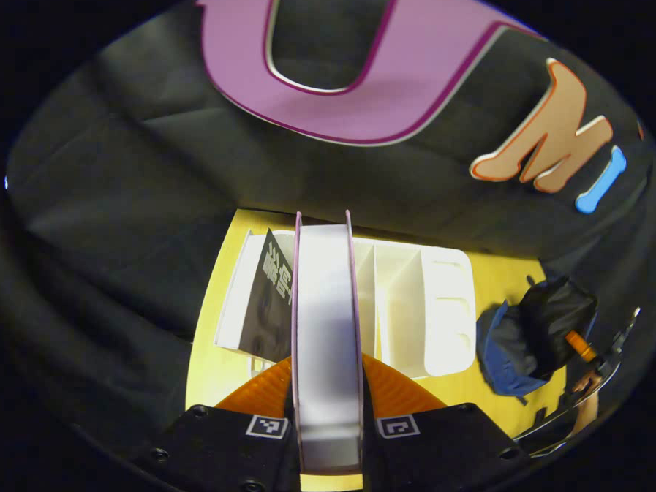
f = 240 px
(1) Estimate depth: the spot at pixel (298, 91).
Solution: 7.8in
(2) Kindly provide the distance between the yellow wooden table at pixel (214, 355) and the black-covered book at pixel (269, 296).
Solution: 10.8in
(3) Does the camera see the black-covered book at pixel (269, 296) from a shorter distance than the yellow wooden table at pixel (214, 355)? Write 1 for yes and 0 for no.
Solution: 1
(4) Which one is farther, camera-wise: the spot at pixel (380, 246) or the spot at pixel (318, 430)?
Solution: the spot at pixel (380, 246)
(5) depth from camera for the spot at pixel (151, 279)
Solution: 19.1in
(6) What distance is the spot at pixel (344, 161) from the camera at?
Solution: 12.9in
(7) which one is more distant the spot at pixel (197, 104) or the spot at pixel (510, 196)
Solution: the spot at pixel (510, 196)
